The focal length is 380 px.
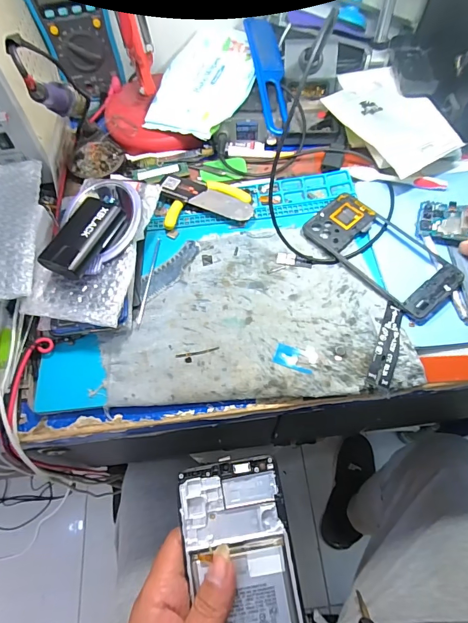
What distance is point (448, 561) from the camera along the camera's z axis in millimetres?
462

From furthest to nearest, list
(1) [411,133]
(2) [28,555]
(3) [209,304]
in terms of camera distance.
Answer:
(2) [28,555]
(1) [411,133]
(3) [209,304]

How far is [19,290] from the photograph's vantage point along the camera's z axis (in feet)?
1.144

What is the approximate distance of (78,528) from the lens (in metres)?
1.031

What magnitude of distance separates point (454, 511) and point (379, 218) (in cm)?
39.3

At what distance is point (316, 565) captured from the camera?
0.962 m

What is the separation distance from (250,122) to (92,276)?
277 mm

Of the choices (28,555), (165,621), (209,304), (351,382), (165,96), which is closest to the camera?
(165,621)

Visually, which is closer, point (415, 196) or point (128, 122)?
point (415, 196)

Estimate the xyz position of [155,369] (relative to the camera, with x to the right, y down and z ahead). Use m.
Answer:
(-0.074, 0.055, 0.358)

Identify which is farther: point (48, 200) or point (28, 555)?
point (28, 555)

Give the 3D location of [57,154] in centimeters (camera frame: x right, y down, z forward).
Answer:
(-20.7, -18.5, 44.5)

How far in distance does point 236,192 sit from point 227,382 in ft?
0.732

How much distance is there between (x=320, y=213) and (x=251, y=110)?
0.540 ft

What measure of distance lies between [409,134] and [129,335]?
389 mm

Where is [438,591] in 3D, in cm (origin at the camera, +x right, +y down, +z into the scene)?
(24.2, 33.2, 44.7)

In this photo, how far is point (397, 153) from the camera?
419mm

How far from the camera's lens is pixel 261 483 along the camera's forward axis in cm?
26.1

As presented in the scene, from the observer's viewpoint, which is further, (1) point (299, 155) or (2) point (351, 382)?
(1) point (299, 155)

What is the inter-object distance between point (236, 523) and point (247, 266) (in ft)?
0.807

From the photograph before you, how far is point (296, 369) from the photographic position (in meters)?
0.352

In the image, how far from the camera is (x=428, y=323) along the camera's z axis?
36.3 cm

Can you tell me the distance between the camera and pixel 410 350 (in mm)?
347
